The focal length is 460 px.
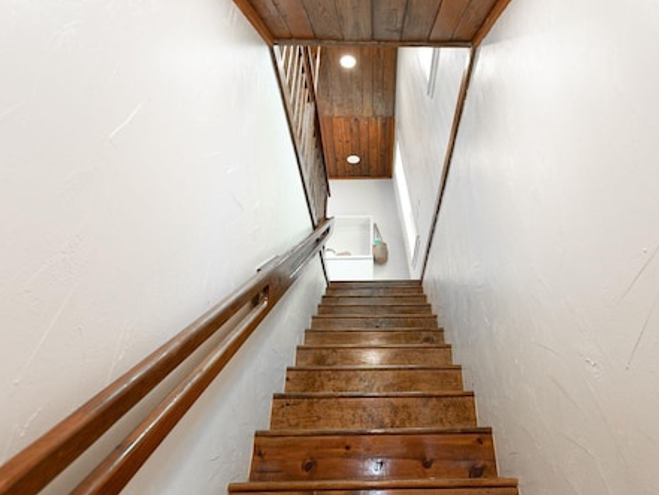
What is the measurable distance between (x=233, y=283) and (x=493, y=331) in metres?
0.95

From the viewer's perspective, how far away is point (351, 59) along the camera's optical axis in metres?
4.74

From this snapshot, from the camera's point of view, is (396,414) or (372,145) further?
(372,145)

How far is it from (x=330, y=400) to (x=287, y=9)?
1.54 meters

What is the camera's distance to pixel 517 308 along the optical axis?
1385 mm

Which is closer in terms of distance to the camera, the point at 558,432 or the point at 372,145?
the point at 558,432

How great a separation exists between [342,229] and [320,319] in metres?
3.61

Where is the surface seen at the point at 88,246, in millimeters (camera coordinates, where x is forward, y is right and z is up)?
(771, -377, 3)

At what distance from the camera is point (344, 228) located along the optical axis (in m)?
6.61

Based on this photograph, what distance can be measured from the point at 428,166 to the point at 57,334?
3.13m

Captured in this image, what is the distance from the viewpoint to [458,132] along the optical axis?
2233 millimetres

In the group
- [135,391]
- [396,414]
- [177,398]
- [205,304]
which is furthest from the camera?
[396,414]

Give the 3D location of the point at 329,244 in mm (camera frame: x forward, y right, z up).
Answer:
(6579, 26, 45)

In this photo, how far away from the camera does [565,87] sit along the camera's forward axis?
1.02 m

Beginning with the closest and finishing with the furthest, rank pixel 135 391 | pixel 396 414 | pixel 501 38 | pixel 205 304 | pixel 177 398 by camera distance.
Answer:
1. pixel 135 391
2. pixel 177 398
3. pixel 205 304
4. pixel 501 38
5. pixel 396 414

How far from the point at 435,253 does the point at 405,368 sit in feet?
3.93

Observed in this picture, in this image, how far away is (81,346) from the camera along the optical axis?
75cm

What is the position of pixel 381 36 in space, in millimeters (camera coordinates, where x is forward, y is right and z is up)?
(1738, 206, 810)

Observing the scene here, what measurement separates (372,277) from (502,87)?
15.7ft

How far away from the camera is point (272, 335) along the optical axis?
2.02m

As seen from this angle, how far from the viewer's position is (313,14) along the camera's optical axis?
5.29 ft

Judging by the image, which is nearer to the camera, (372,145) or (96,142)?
(96,142)

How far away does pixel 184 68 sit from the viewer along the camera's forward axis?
1.12 m
